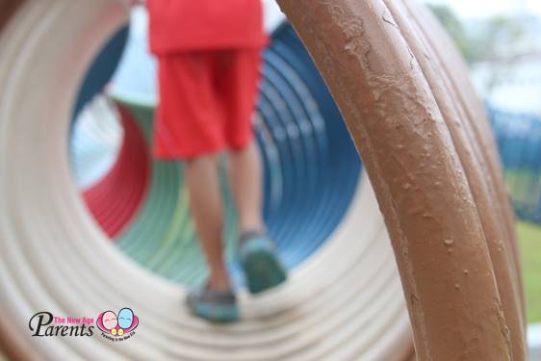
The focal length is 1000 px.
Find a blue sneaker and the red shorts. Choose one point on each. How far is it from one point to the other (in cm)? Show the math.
Blue sneaker: pixel (260, 262), depth ≈ 215.7 cm
Red shorts: pixel (205, 102), depth ≈ 218.2 cm
Difference across the image ≈ 36.8 cm
Depth difference = 218.2 − 215.7 = 2.5 cm
Total distance = √(difference across the image² + depth difference²) = √(36.8² + 2.5²) = 36.9 cm
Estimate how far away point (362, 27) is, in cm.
132.1
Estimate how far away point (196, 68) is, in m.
2.170
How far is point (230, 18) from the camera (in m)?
2.191
